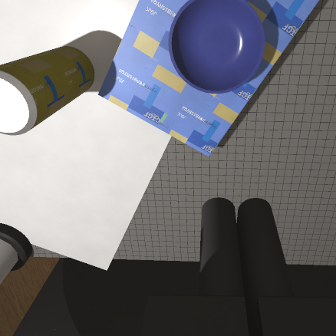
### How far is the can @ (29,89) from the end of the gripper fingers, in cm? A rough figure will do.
20 centimeters

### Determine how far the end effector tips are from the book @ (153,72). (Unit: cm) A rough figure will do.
25 centimeters

